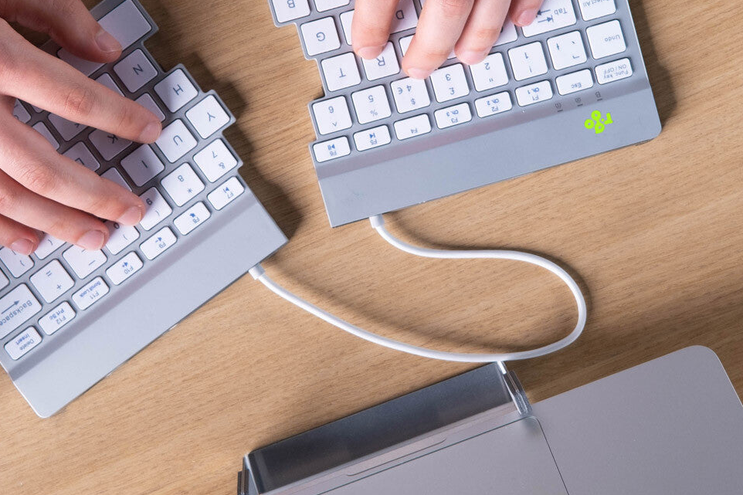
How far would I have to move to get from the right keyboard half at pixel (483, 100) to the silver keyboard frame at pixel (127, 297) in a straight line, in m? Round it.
I get 0.18m.

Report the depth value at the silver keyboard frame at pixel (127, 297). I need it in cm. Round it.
Approximately 49cm.

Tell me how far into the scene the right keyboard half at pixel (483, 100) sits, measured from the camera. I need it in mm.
484mm, roughly.

